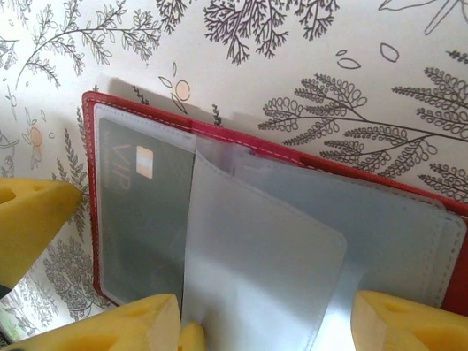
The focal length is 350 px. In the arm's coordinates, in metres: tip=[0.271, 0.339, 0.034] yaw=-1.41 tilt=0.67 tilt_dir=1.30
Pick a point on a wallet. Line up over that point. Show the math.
Wallet: pixel (264, 233)
Going straight down, the gripper lands at: (286, 291)
Gap right in the image: about -0.006 m
Gap up in the image: about 0.017 m
Image right, in the arm's axes = (cos(yaw), sin(yaw)) = (cos(-1.41), sin(-1.41)) = (0.160, -0.987)
Image up, in the arm's axes = (-sin(yaw), cos(yaw)) = (0.987, 0.160)
Move = gap right * image right + gap up * image up = -0.006 * (0.160, -0.987) + 0.017 * (0.987, 0.160) = (0.016, 0.009) m
New position = tip + move = (0.271, 0.339) + (0.016, 0.009) = (0.287, 0.348) m
Length of the move = sqrt(0.016^2 + 0.009^2) = 0.018 m
Lined up to begin with (within 0.02 m)? 0.018 < 0.02, so yes
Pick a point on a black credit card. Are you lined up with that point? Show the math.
Black credit card: pixel (144, 171)
Going straight down, the gripper lands at: (286, 291)
Gap right in the image: about -0.060 m
Gap up in the image: about 0.031 m
Image right, in the arm's axes = (cos(yaw), sin(yaw)) = (cos(-1.41), sin(-1.41)) = (0.160, -0.987)
Image up, in the arm's axes = (-sin(yaw), cos(yaw)) = (0.987, 0.160)
Move = gap right * image right + gap up * image up = -0.060 * (0.160, -0.987) + 0.031 * (0.987, 0.160) = (0.021, 0.064) m
New position = tip + move = (0.271, 0.339) + (0.021, 0.064) = (0.292, 0.403) m
Length of the move = sqrt(0.021^2 + 0.064^2) = 0.067 m
Lined up (within 0.02 m)? 0.067 >= 0.02, so no
